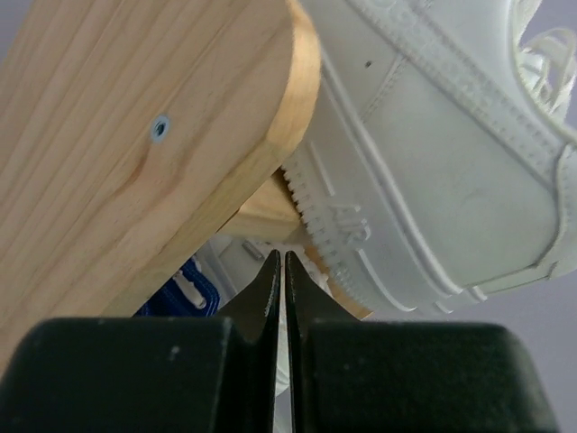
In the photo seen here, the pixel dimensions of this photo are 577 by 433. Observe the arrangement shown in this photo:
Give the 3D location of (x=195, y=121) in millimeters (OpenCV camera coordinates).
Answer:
(-29, -29, 107)

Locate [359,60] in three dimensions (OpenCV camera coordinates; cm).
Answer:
(2.5, -5.6, 12.6)

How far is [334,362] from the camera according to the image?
3.2 cm

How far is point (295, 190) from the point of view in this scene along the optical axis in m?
0.143

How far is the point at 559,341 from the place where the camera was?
1.614 feet

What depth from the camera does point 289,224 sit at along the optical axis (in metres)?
0.136

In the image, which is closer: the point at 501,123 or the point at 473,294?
the point at 501,123

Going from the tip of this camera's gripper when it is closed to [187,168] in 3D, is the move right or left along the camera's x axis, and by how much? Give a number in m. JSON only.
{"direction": "left", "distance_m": 0.027}

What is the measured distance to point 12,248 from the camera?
0.171 meters

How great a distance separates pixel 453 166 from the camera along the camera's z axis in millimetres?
118

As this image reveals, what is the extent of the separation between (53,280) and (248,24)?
0.125 m

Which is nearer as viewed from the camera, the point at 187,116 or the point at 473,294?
the point at 187,116

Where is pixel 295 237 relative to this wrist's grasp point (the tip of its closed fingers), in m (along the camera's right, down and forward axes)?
(0.006, -0.010, -0.003)

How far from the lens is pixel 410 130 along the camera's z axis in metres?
0.120

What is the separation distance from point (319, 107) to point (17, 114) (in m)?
0.172

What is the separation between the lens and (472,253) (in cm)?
12.3

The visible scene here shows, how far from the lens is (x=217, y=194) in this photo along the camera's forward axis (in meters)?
0.100

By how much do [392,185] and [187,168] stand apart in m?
0.069

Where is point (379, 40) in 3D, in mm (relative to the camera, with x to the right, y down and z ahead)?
(31, -62, 123)

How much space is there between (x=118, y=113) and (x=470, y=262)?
140 millimetres

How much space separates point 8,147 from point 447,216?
0.738 feet

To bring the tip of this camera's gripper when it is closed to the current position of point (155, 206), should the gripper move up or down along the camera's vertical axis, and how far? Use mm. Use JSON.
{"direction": "up", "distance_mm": 22}

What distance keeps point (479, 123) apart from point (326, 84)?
0.178ft

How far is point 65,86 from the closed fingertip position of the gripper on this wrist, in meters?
0.129
